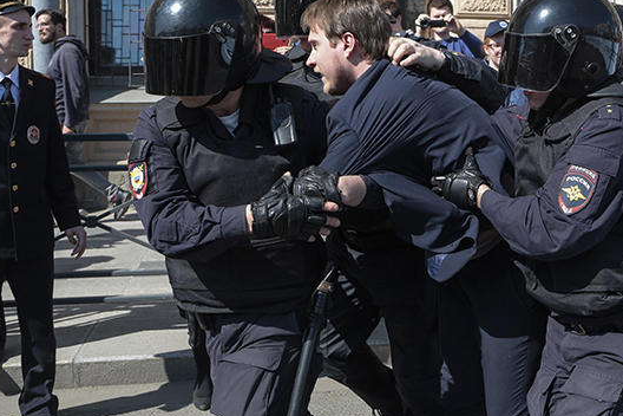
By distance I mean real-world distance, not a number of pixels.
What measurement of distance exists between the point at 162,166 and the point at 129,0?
8267mm

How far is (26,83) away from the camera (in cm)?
414

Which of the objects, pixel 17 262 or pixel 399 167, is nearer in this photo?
pixel 399 167

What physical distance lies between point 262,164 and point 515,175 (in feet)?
2.66

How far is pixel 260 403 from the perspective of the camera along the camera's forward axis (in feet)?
8.72

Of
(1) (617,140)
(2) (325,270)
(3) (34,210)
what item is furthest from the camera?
(3) (34,210)

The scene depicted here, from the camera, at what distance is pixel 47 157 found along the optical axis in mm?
4246

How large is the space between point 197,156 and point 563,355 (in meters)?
1.22

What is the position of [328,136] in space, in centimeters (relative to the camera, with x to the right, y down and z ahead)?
(5, -22, 289)

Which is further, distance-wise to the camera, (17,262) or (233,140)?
(17,262)

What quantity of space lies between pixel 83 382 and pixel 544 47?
3.21m

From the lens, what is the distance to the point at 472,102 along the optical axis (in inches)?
118

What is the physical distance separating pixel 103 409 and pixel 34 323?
25.3 inches

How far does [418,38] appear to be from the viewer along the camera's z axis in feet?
14.4

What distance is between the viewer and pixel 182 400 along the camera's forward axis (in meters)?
4.69

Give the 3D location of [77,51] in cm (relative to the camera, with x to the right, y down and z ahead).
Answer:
(-213, -142, 836)

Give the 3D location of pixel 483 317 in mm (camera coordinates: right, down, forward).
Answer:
(566, 360, 3016)

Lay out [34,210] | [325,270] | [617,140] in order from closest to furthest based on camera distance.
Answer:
[617,140] < [325,270] < [34,210]

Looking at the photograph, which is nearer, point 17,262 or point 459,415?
point 459,415

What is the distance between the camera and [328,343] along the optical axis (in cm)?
361

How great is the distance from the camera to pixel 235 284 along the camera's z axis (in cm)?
275

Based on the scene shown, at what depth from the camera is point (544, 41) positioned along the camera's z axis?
2.67 meters

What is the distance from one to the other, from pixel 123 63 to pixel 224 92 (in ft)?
27.0
